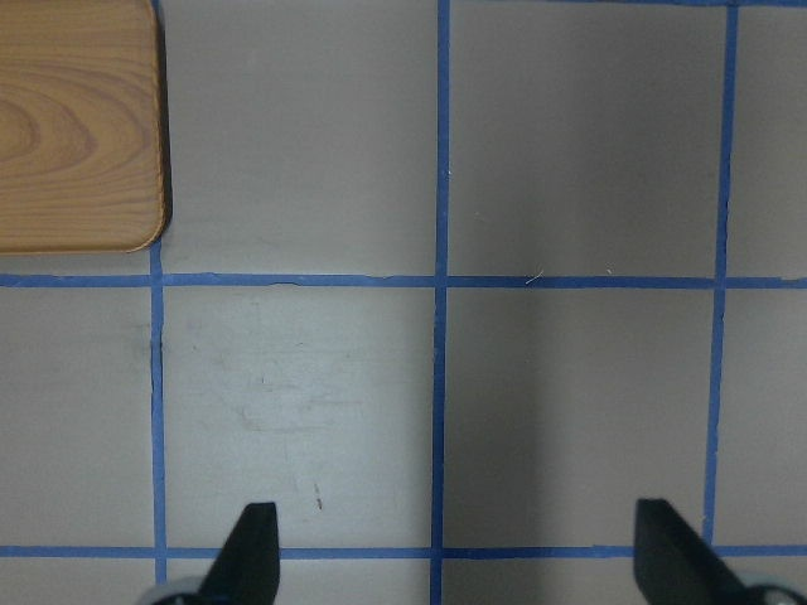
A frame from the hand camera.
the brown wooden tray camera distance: 48.4 cm.
